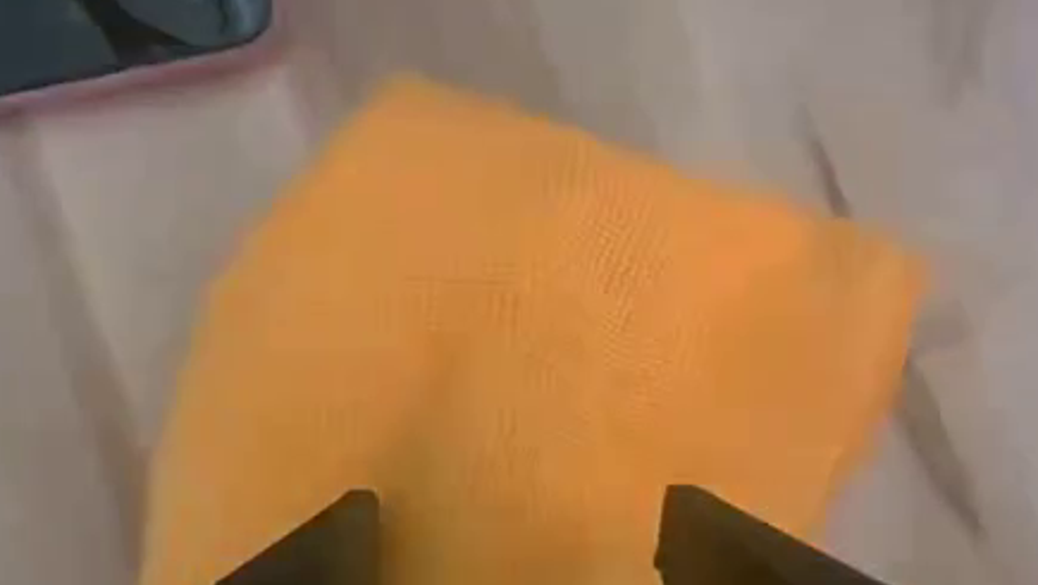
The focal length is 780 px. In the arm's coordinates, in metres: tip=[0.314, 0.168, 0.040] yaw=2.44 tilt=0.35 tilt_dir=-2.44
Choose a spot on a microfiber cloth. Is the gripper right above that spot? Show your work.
Microfiber cloth: pixel (514, 404)
Going straight down, the gripper lands at: (508, 500)
Offset right in the picture: about 0.001 m
Offset up in the picture: about 0.016 m
Picture right, in the arm's axes = (cos(yaw), sin(yaw)) = (cos(2.44), sin(2.44)) = (-0.764, 0.645)
Picture up, in the arm's axes = (-sin(yaw), cos(yaw)) = (-0.645, -0.764)
Move = offset right * picture right + offset up * picture up = 0.001 * (-0.764, 0.645) + 0.016 * (-0.645, -0.764) = (-0.011, -0.012) m
Goal = tip + move = (0.314, 0.168) + (-0.011, -0.012) = (0.303, 0.156) m
Distance to move = sqrt((-0.011)^2 + (-0.012)^2) = 0.016 m
Lined up (within 0.02 m)? 0.016 < 0.02, so yes
